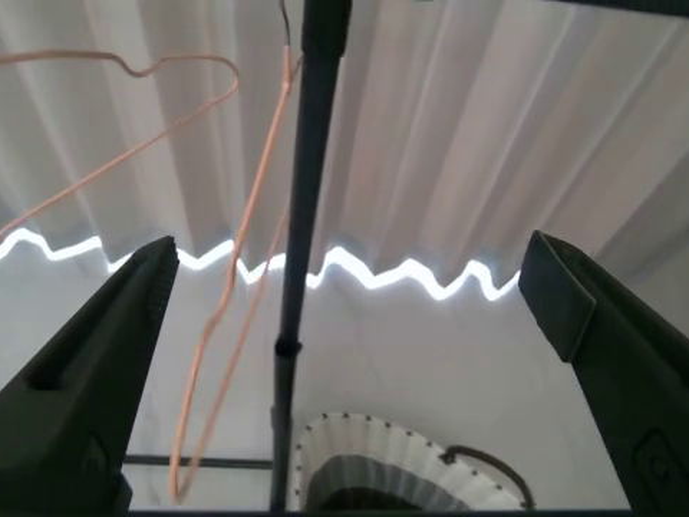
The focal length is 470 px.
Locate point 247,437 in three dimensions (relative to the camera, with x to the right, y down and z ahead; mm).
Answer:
(-238, 440, 1121)

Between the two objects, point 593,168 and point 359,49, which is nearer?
point 359,49

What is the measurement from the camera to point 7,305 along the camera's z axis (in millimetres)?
1217

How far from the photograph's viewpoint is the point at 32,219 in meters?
1.22

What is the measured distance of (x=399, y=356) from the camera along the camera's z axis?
4.323 ft

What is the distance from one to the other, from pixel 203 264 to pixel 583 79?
1.07m

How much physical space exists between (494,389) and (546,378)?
6.53 inches

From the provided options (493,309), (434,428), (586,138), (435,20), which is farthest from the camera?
(493,309)

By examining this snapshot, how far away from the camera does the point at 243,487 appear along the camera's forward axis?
105.0cm

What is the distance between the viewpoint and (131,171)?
1110mm

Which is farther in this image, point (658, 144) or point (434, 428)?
point (434, 428)

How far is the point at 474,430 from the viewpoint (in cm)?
122.1

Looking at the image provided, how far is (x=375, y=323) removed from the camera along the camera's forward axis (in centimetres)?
137.0

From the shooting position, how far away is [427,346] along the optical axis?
4.427ft

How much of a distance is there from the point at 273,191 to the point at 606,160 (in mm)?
724

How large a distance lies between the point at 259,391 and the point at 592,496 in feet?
2.84

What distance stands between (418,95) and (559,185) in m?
0.40

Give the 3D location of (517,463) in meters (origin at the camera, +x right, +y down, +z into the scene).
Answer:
(0.437, 0.517, 1.185)

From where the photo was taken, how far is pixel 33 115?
0.92m

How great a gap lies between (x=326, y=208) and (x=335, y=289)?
1.038ft

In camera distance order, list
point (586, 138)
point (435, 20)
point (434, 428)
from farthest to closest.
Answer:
point (434, 428) → point (586, 138) → point (435, 20)

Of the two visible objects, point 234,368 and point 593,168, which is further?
point 234,368

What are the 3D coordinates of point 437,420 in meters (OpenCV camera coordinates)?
(0.243, 0.424, 1.224)
